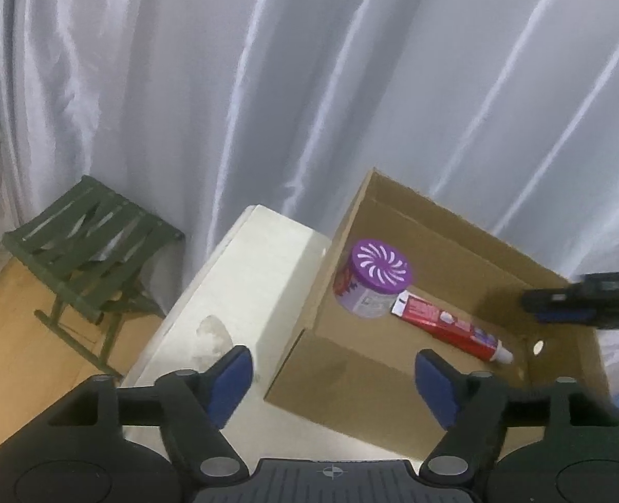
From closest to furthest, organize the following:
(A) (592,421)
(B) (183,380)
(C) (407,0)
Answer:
(A) (592,421) < (B) (183,380) < (C) (407,0)

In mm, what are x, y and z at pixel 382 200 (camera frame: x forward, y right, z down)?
(375, 71, -50)

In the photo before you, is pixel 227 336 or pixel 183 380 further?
pixel 227 336

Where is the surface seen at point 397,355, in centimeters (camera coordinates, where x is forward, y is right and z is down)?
(35.4, 8.3, 9.8)

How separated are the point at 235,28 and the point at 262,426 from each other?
0.442m

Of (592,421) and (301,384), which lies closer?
(592,421)

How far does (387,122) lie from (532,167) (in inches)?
8.40

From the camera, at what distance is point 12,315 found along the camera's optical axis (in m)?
0.690

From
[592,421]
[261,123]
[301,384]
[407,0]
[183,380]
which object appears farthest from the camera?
[261,123]

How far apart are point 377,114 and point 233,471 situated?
19.11 inches

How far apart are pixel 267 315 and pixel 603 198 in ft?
1.611

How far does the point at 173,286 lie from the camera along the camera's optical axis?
0.785m

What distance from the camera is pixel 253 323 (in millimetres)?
328

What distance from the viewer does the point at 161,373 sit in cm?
26.9

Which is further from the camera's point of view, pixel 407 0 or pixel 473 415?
pixel 407 0

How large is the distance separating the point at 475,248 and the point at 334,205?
0.263 metres

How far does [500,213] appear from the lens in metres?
0.525

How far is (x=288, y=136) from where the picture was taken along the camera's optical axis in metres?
0.550

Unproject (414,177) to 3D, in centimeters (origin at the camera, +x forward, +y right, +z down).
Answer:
(49.7, 13.8, -9.9)

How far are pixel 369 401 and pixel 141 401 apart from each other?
7.53 inches

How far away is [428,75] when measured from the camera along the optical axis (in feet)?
1.388

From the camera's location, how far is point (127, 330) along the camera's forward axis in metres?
0.792

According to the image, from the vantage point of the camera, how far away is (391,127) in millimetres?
481
